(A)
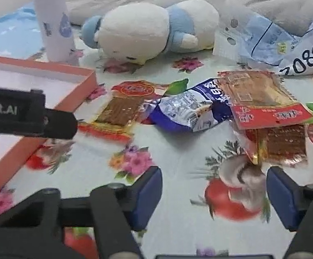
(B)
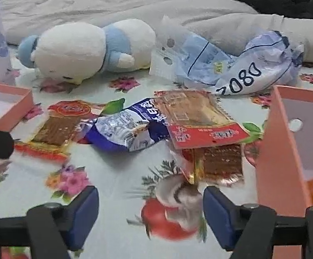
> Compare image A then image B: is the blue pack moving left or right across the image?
Left.
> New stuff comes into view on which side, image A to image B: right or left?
Right.
